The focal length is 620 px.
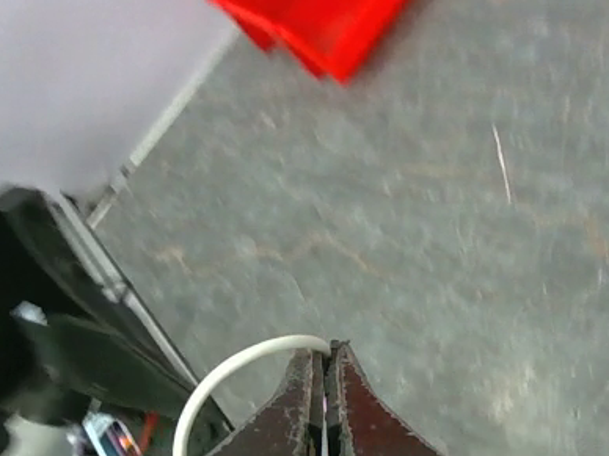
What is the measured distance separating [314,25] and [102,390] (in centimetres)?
48.2

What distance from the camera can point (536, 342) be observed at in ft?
1.359

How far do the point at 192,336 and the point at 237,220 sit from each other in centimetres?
12.1

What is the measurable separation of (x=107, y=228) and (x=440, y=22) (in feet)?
1.380

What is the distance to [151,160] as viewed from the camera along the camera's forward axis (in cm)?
71.5

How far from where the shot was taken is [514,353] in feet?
1.375

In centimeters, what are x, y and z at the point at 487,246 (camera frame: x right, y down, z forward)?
(13.9, 1.4, 46.0)

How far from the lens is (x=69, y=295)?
0.256 m

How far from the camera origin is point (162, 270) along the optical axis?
0.638 meters

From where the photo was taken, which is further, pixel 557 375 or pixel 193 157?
pixel 193 157

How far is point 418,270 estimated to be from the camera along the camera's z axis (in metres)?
0.484

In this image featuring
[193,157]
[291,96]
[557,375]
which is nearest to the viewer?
[557,375]

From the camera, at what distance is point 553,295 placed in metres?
0.420

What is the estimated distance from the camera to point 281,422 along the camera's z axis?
94mm

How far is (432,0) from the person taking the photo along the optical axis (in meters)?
0.582

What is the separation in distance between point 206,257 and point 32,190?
1.174 feet

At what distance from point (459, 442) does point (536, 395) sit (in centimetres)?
6.3

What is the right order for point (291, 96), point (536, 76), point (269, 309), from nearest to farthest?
point (536, 76)
point (269, 309)
point (291, 96)

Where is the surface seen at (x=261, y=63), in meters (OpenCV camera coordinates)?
(-0.045, -0.175, 0.677)

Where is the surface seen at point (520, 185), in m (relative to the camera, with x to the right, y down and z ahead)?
(0.165, -0.032, 0.466)

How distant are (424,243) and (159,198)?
0.323m

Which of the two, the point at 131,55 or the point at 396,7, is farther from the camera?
the point at 131,55

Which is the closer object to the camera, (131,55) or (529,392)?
(529,392)
